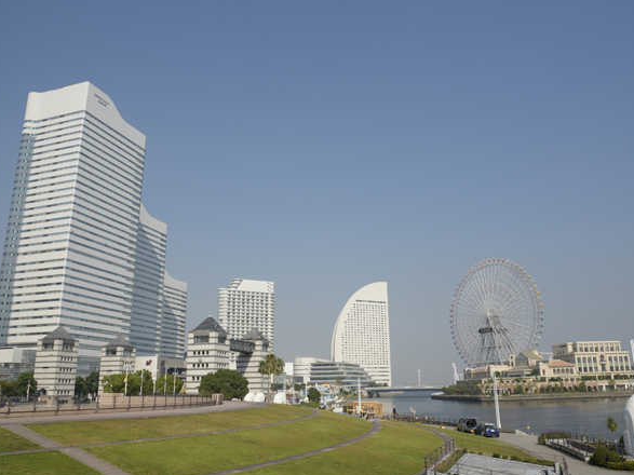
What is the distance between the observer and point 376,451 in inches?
1873

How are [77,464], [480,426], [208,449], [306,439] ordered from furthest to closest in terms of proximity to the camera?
[480,426] → [306,439] → [208,449] → [77,464]

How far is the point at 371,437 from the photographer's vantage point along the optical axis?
55.4 m

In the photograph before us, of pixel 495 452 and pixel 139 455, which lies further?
pixel 495 452

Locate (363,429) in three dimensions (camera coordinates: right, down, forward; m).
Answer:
(5.84, 24.12, 63.17)

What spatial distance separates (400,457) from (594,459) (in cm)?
1704

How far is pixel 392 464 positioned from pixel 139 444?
20605 millimetres

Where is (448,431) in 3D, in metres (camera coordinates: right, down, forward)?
(18.82, 27.79, 71.70)

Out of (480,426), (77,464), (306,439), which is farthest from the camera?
(480,426)

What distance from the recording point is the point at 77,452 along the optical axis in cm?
3433

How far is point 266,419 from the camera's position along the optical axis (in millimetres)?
60012

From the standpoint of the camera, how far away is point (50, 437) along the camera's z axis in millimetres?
37411

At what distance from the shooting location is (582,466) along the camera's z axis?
143 feet

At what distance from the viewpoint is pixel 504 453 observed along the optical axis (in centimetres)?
5019

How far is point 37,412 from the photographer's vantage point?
45498 mm

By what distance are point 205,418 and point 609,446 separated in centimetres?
4125

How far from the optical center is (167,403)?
61889mm

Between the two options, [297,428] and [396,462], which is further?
[297,428]

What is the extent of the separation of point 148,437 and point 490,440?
139 feet

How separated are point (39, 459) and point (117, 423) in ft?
41.1

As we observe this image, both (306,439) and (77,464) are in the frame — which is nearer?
(77,464)

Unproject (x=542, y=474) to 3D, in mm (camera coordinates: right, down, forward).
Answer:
(16025, 16886, 35497)

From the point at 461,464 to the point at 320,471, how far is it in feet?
35.8
